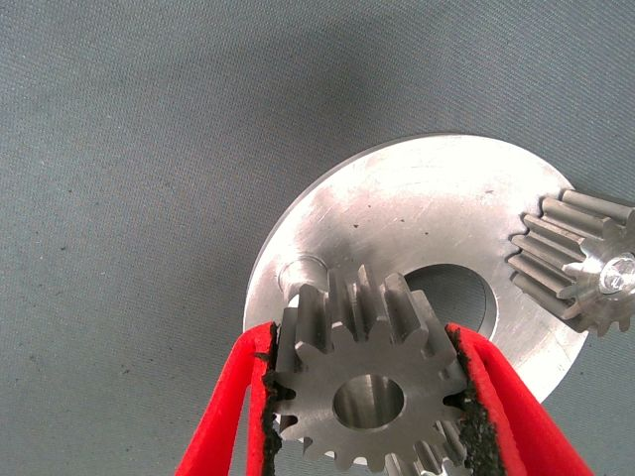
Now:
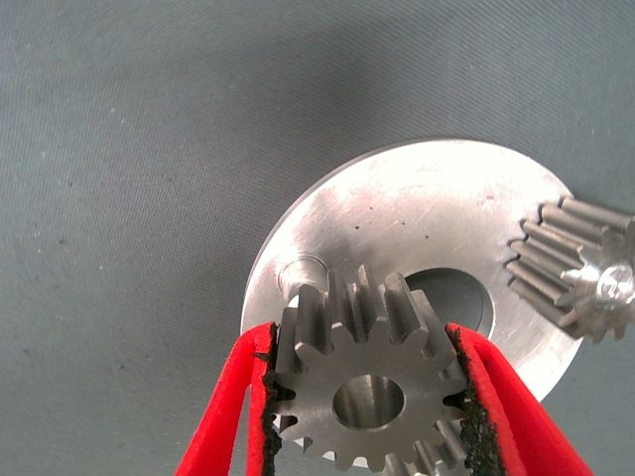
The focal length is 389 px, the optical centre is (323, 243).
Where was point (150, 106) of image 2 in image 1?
[146, 111]
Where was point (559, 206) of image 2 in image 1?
[559, 199]
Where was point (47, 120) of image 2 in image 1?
[44, 128]
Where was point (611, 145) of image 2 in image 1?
[611, 135]
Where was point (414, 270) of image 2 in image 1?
[415, 267]
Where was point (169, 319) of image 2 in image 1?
[171, 323]
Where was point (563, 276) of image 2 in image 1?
[564, 269]
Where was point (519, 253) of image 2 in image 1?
[520, 247]
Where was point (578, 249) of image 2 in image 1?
[580, 241]
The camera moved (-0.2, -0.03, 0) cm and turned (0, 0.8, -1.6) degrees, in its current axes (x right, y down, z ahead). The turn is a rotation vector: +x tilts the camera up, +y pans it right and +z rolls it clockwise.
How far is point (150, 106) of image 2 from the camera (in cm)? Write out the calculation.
Same point in image 1: (146, 111)
Lens distortion: small
With the camera's turn undone = (146, 111) rotated by (0, -0.8, 1.6) degrees = (143, 105)
Parallax in x = 143 - 150 = -7 px, too small to triangulate
Depth by eye ≈ 11.2 cm
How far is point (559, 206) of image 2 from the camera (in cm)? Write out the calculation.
Same point in image 1: (559, 199)
Lens distortion: small
With the camera's turn undone = (559, 199) rotated by (0, -0.8, 1.6) degrees = (553, 206)
Parallax in x = 553 - 559 = -6 px, too small to triangulate
Depth by eye ≈ 13.8 cm
